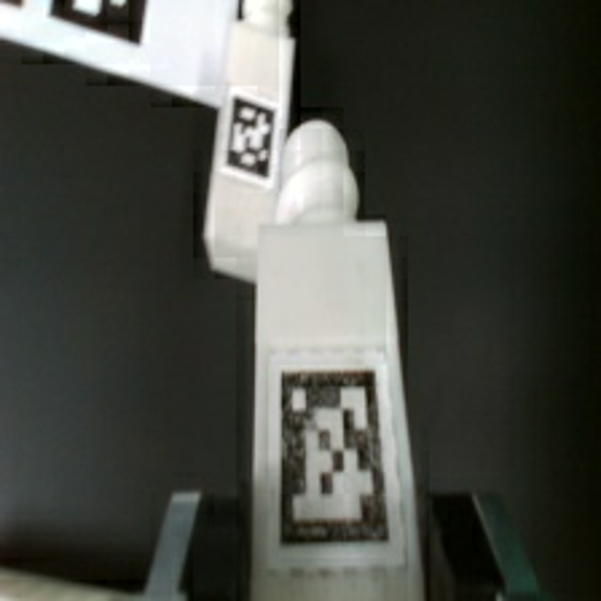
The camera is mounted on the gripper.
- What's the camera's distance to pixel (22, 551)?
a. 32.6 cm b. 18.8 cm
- b.
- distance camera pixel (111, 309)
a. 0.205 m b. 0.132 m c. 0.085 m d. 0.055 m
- a.
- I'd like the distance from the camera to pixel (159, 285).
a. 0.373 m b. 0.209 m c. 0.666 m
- b.
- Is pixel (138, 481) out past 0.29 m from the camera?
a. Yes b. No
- b.
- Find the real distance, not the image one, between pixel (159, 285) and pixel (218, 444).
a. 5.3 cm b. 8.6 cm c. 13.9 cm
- a.
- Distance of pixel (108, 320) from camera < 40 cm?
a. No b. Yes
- b.
